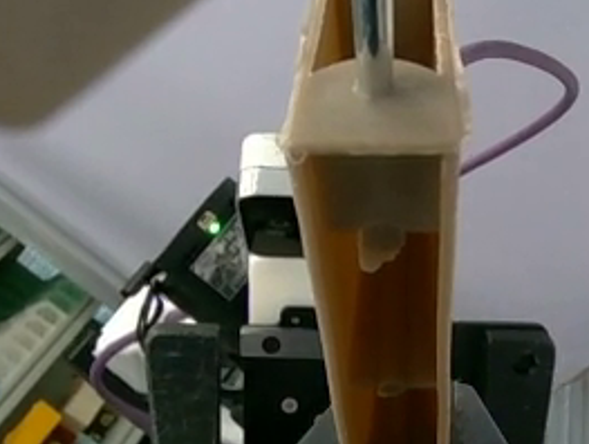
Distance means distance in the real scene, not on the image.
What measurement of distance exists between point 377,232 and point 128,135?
0.749 m

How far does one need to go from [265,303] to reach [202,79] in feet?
1.448

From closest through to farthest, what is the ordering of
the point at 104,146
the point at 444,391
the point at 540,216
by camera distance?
1. the point at 444,391
2. the point at 540,216
3. the point at 104,146

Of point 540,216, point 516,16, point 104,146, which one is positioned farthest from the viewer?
point 104,146

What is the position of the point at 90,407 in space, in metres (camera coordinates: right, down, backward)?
(-0.517, 0.479, -2.361)

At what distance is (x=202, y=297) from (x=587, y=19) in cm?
43.1

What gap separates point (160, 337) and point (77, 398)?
7.162 feet

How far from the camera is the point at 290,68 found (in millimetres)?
729

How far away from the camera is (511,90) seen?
706mm

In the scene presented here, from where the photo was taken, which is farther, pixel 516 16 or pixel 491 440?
pixel 516 16

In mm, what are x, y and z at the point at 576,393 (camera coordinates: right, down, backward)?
(257, 156, -774)

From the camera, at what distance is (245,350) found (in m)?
0.309

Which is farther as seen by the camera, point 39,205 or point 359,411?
point 39,205

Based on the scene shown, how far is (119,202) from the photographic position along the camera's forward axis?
84.8cm

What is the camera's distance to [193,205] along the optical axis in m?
0.822

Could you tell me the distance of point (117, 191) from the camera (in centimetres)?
84.2

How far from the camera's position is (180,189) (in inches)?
32.20

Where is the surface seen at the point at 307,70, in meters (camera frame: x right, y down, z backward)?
(0.001, -0.013, -0.079)

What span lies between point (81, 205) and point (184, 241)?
514mm

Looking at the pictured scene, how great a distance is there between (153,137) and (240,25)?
5.43 inches

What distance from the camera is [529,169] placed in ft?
2.405

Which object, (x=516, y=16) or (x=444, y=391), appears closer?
(x=444, y=391)

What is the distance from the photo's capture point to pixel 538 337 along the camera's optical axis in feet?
0.898
